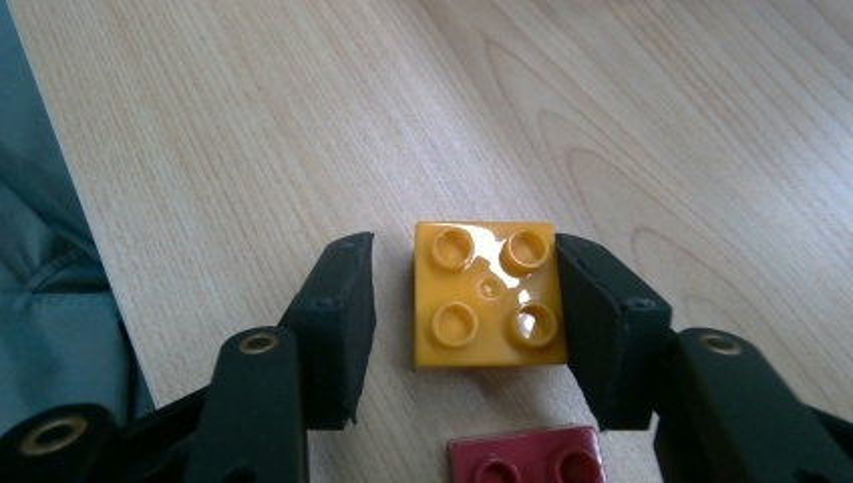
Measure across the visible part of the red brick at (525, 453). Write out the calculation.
Physical size ~ 3.1 cm
Opposite edges: (449, 453), (598, 453)
Size in the image = 598 - 449 = 149 px
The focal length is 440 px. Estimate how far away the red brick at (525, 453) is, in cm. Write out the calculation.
Distance from the camera = focal length * physical size / size in the image = 440 * 3.1 / 149 = 9.2 cm
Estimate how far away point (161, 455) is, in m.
0.062
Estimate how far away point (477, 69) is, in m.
0.137
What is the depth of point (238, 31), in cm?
13.9
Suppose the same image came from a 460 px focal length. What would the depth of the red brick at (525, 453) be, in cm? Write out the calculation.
Distance from the camera = focal length * physical size / size in the image = 460 * 3.1 / 149 = 9.6 cm
